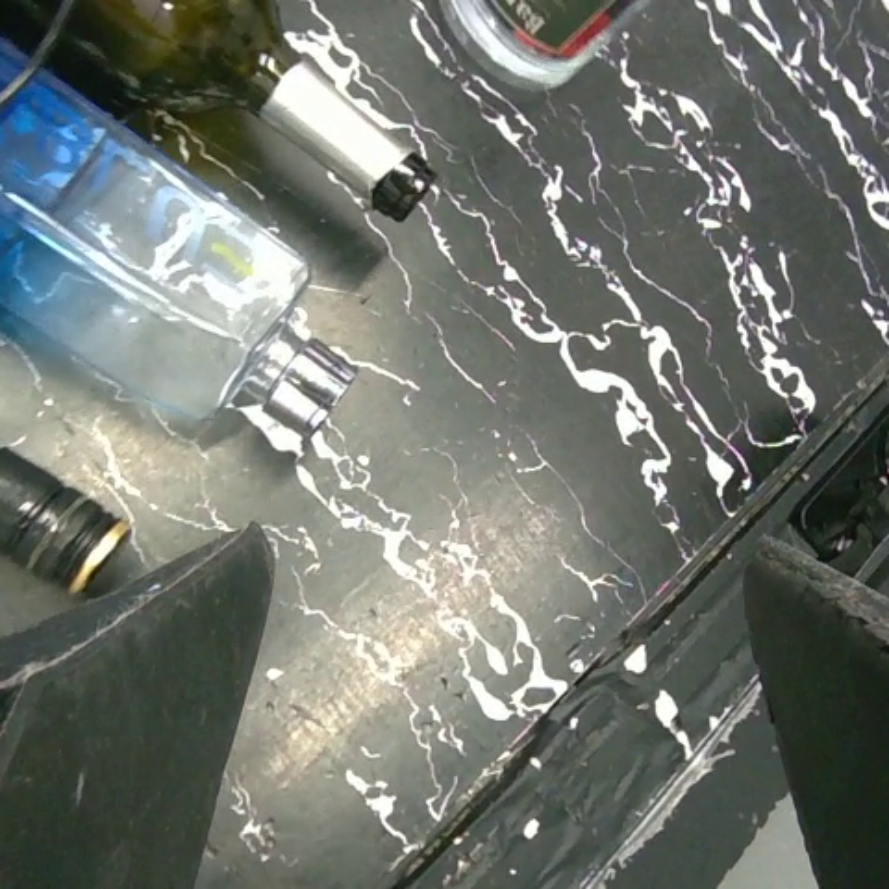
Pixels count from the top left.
> Suppose the label at (563, 36) is to be moved into the blue bottle at (87, 245)'s column of the photo. Is the needed shift toward the left?
Yes
> In a y-up frame laid over the photo, is the y component of the offset vector from the blue bottle at (87, 245) toward the label at (563, 36) negative or positive?
Positive
> If you number the objects in this photo along a horizontal line so that the blue bottle at (87, 245) gets a larger number than the label at (563, 36), do you start counting from the left or right?
Right
